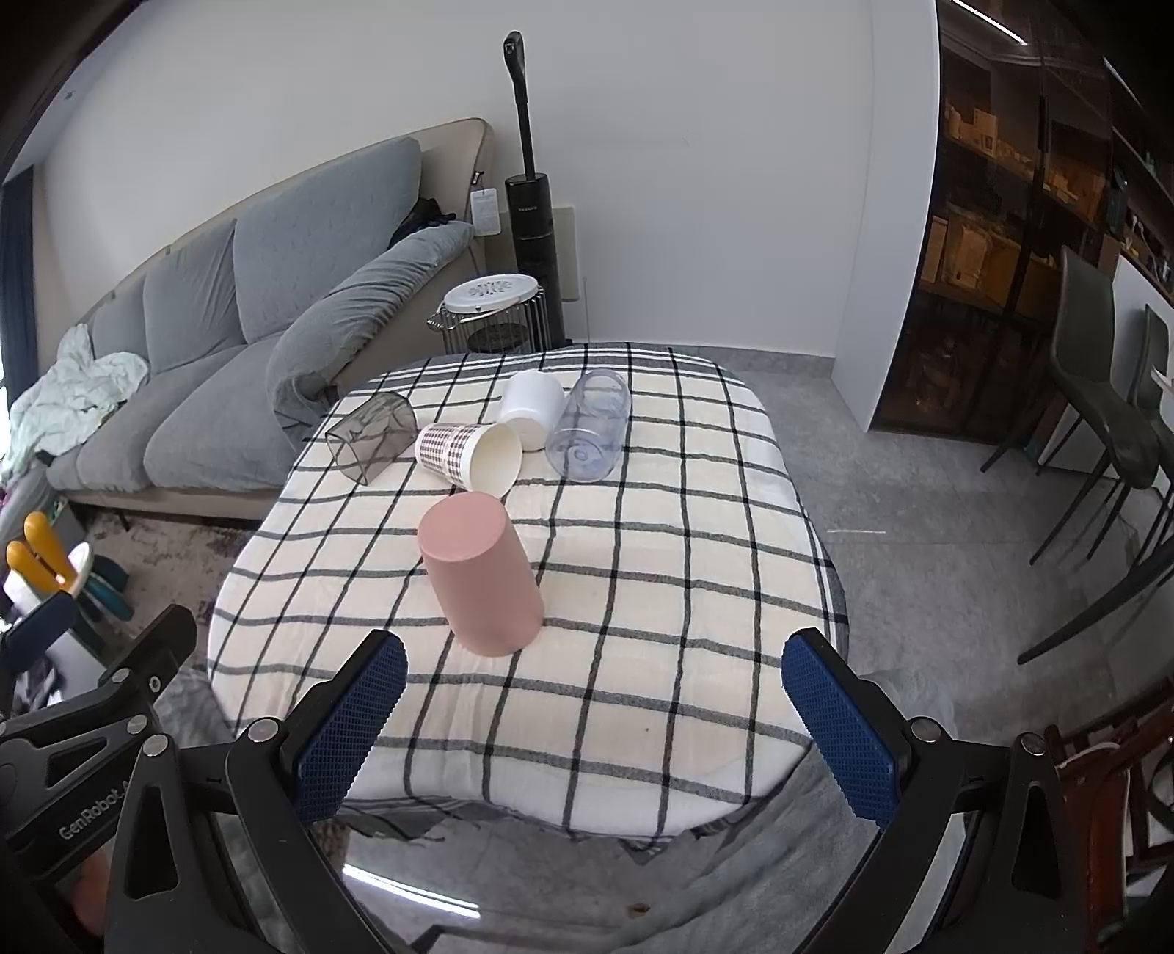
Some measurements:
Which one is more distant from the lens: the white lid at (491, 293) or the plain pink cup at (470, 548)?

The white lid.

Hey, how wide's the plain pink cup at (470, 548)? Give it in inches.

2.5in.

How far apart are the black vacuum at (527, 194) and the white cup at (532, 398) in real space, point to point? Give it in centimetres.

81.6cm.

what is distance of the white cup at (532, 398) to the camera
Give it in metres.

0.445m.

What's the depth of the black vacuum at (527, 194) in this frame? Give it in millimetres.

917mm.

